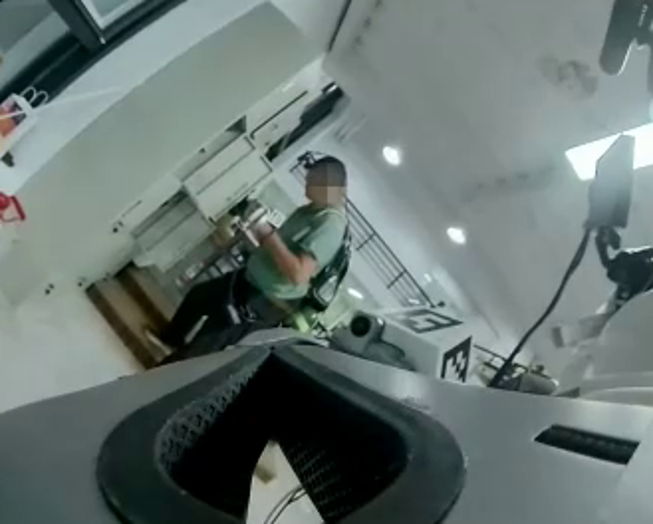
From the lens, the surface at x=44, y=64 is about 0.76 m away.
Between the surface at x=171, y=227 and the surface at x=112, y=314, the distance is 0.67 m.
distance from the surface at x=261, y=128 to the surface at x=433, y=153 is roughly 1.91 m
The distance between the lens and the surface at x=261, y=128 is 1.41 m.
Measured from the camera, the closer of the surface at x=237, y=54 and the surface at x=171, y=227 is the surface at x=237, y=54.
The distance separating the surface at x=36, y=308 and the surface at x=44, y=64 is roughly 1.16 m.
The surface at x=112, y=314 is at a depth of 1.54 m.
